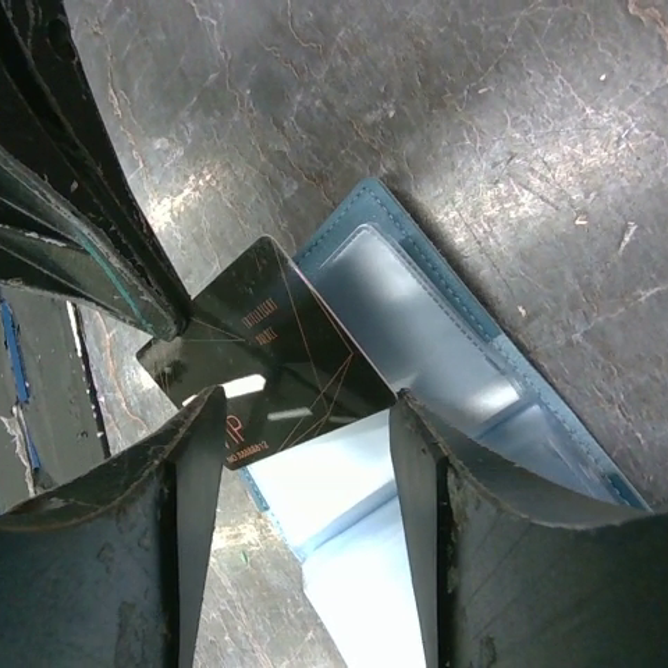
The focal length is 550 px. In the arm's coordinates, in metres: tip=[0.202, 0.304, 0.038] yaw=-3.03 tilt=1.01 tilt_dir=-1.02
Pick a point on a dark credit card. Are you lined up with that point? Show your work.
Dark credit card: pixel (265, 340)
Where the gripper would land if it went straight down: (307, 400)
Gap right in the picture: about -0.010 m
Gap up in the picture: about 0.016 m
Picture right, in the arm's axes = (cos(yaw), sin(yaw)) = (cos(-3.03), sin(-3.03)) = (-0.994, -0.111)
Picture up, in the arm's axes = (-sin(yaw), cos(yaw)) = (0.111, -0.994)
Move = gap right * picture right + gap up * picture up = -0.010 * (-0.994, -0.111) + 0.016 * (0.111, -0.994) = (0.012, -0.015) m
New position = tip + move = (0.202, 0.304) + (0.012, -0.015) = (0.214, 0.289) m
Length of the move = sqrt(0.012^2 + (-0.015)^2) = 0.019 m
Lined up (within 0.02 m)? 0.019 < 0.02, so yes
